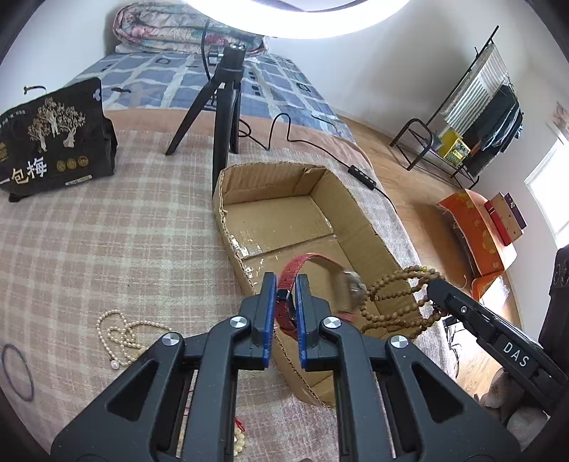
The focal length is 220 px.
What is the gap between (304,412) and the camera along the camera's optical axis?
16.4cm

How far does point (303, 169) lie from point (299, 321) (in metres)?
0.24

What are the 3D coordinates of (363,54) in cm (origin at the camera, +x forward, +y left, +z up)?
(117.3, -57.5, 124.5)

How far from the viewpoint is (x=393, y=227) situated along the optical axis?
395 mm

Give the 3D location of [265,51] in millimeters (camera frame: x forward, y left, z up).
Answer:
(762, 90, 779)

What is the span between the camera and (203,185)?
0.935ft

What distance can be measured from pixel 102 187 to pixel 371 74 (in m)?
1.82

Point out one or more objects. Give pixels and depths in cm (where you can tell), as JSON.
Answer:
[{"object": "cardboard box", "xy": [359, 227], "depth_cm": 28.3}, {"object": "pearl necklace", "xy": [119, 330]}, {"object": "blanket", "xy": [118, 248], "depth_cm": 18.9}, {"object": "dark ring bangle", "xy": [16, 369]}]

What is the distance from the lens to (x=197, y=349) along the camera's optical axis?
65 millimetres

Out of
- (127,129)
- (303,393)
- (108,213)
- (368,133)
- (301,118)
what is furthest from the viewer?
(368,133)

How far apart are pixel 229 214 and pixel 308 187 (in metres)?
0.13

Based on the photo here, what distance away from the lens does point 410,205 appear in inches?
47.89

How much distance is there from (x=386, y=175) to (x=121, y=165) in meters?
1.42

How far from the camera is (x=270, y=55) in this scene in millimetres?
1037

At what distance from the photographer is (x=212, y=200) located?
0.26 meters

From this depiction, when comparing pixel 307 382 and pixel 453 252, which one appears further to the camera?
pixel 453 252

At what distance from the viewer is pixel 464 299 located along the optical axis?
0.363ft

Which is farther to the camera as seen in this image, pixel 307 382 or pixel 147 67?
pixel 147 67
